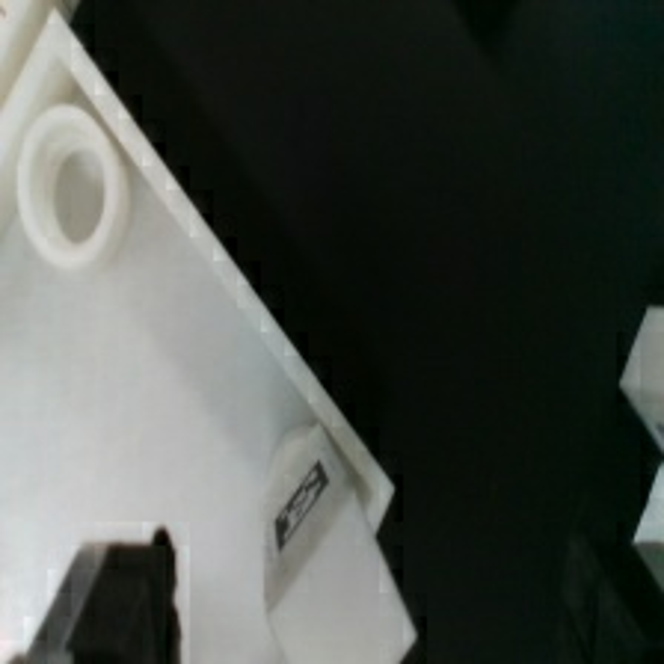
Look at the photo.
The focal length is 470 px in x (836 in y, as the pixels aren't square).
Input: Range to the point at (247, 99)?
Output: About 0.208 m.
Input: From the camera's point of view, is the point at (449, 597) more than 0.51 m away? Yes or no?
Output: no
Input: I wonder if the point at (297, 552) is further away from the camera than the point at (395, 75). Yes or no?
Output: no
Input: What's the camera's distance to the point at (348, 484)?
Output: The depth is 0.138 m.
